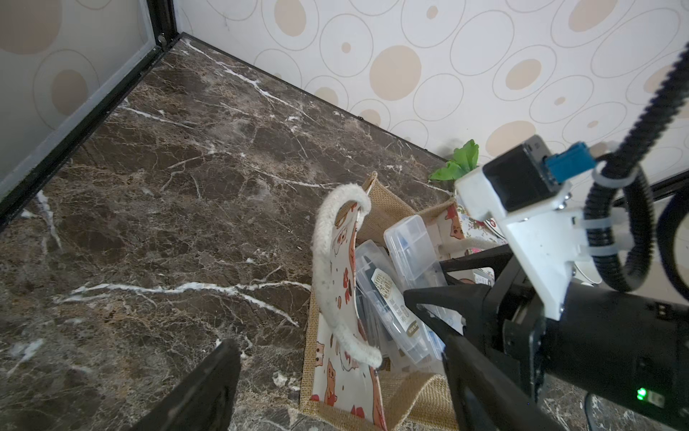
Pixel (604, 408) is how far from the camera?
That's 45.8 cm.
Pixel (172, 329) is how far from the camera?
That's 25.4 cm.
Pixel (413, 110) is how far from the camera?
That's 56.1 cm.
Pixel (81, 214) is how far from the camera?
That's 26.6 cm.
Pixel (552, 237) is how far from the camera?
That's 13.7 cm.
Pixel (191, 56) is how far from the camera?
That's 42.9 cm.
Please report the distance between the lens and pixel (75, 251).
Close to 25.0 cm.
